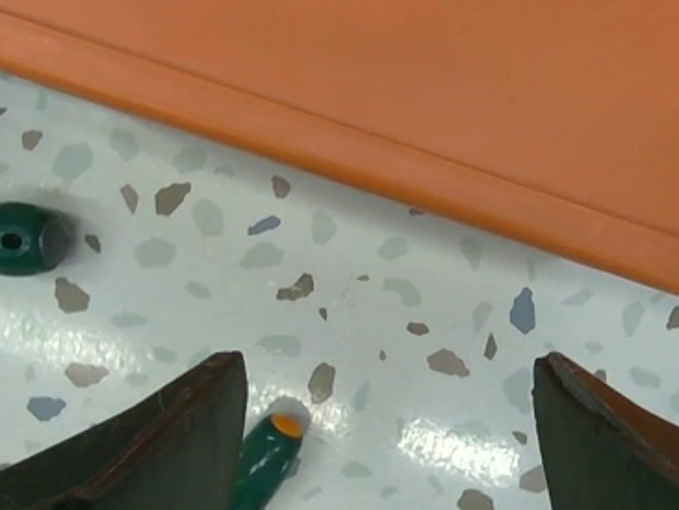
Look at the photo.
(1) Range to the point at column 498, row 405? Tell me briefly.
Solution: From the lens, the point at column 498, row 405 is about 0.348 m away.
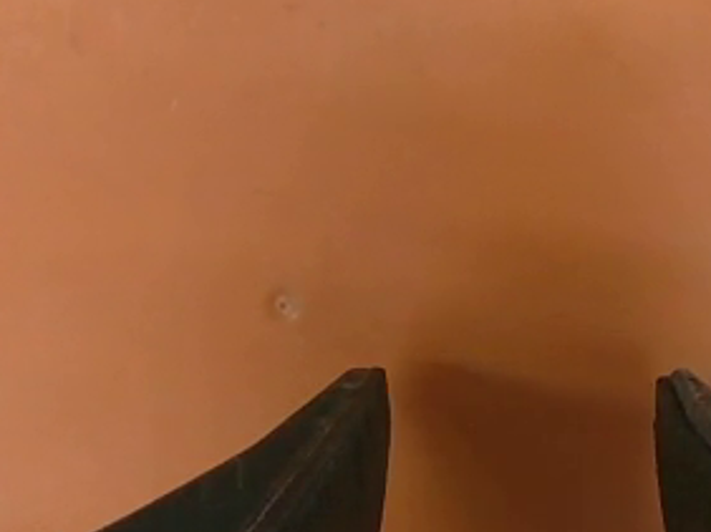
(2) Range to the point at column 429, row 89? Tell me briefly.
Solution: From the lens, the point at column 429, row 89 is about 0.154 m away.
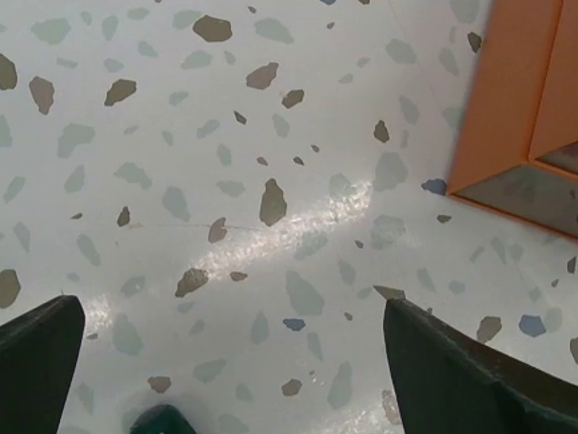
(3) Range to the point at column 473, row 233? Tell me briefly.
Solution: From the lens, the point at column 473, row 233 is about 0.292 m away.
